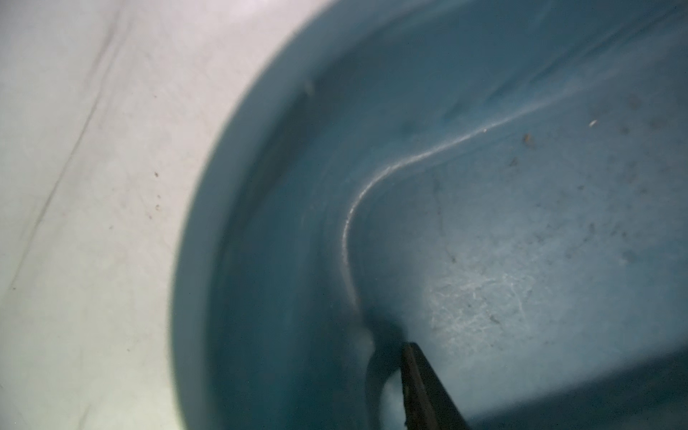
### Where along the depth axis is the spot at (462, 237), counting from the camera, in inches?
~3.5 in

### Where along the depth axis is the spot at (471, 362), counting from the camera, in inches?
~3.6 in

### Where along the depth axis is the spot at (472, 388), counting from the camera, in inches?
~3.7 in

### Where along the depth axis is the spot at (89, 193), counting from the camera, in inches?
~3.7 in

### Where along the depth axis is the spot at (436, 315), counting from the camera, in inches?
~3.6 in

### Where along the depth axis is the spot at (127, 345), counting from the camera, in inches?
~4.0 in

